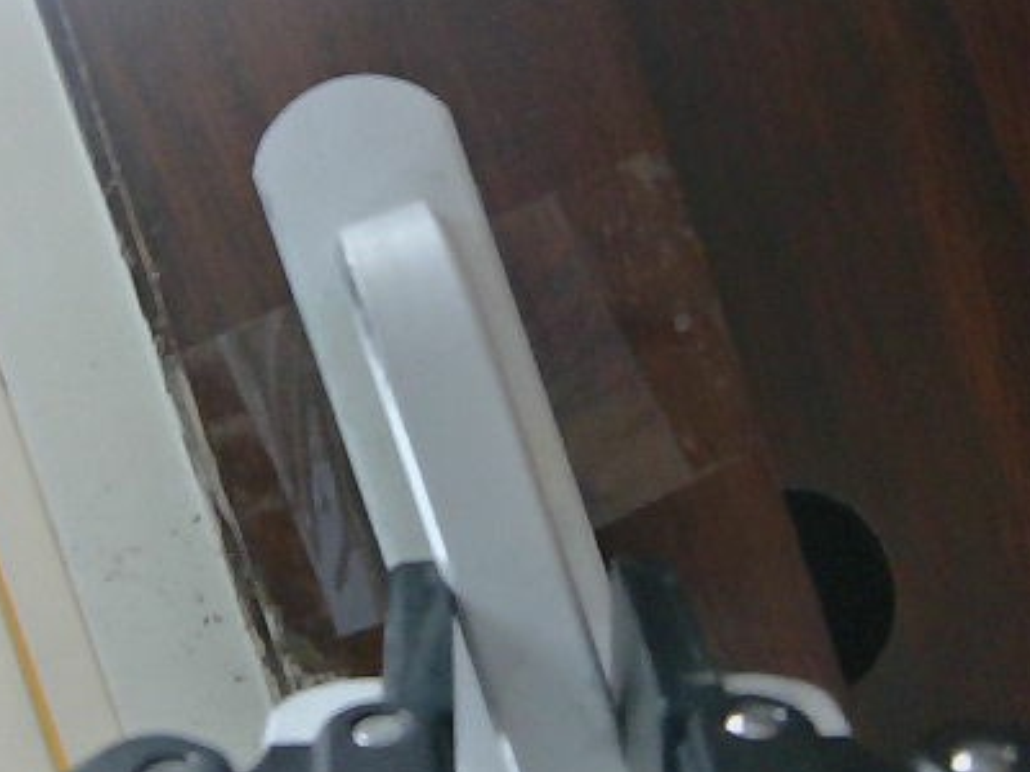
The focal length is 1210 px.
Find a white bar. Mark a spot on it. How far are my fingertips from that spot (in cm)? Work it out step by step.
Where the fingertips would meet: pixel (537, 602), depth ≈ 15.9 cm
White bar: pixel (457, 467), depth ≈ 14.8 cm
Ahead = object depth - fingertip depth = 14.8 - 15.9 = -1.1 cm
Right of the fingertips ≈ -1.1 cm
Down from the fingertips ≈ -1.9 cm
Straight-line distance = √(ahead² + right² + down²) = √((-1.1)² + (-1.1)² + (-1.9)²) = 2.5 cm
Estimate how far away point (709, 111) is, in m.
0.218
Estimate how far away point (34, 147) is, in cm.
21.4
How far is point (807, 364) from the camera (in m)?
0.219
